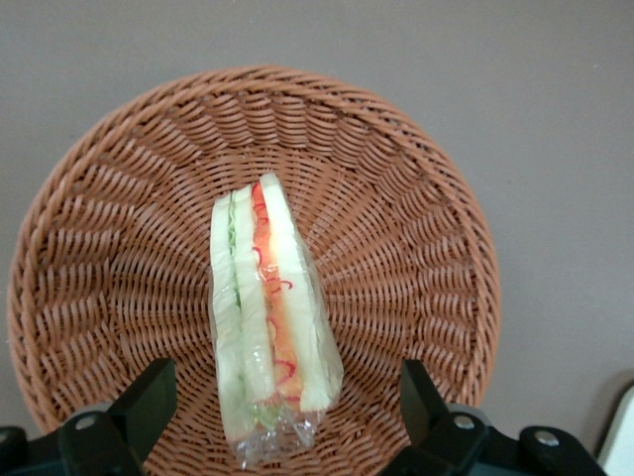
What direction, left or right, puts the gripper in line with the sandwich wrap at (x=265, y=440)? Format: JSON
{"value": "left"}
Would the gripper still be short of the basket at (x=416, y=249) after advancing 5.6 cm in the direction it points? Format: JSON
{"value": true}
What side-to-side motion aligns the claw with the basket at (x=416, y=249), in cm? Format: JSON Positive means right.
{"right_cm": 8.1}
